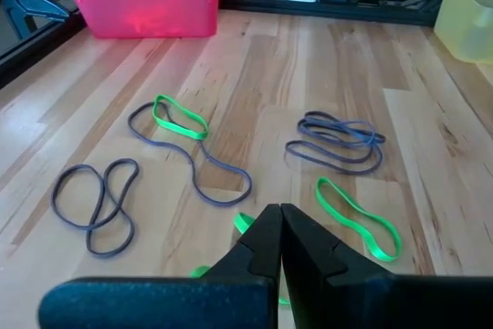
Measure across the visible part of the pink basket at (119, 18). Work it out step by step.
True size ≈ 16.7 cm
Edges: (85, 19), (216, 19)
Size in the image = 216 - 85 = 131 px
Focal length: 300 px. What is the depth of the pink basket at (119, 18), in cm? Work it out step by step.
Depth = focal length * true size / size in the image = 300 * 16.7 / 131 = 38.2 cm
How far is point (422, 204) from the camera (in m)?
0.222
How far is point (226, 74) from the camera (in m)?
0.345
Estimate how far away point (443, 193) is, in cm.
23.0
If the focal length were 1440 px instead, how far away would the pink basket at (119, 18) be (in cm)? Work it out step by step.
Depth = focal length * true size / size in the image = 1440 * 16.7 / 131 = 183.6 cm
